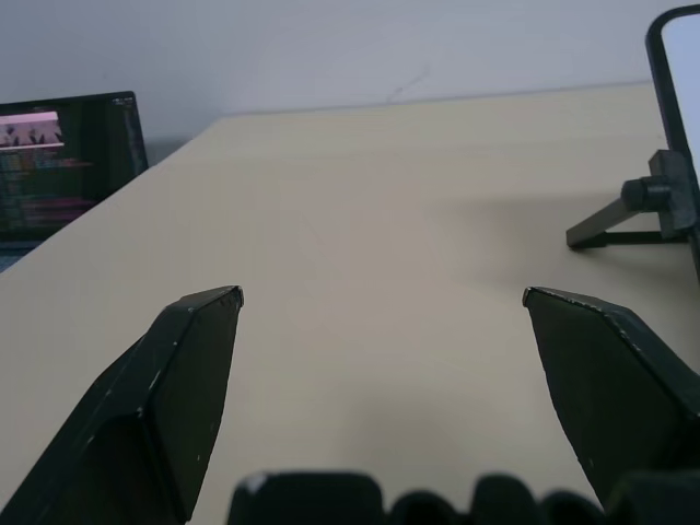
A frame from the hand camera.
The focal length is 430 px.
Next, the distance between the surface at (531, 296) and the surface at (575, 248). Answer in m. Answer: 0.183 meters
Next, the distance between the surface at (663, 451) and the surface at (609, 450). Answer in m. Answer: 0.011 meters
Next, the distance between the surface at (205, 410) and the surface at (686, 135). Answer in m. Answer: 0.229 meters
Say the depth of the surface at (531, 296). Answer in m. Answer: 0.104 meters
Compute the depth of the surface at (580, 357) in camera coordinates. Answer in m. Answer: 0.081 meters
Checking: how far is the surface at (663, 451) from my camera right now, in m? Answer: 0.061 meters
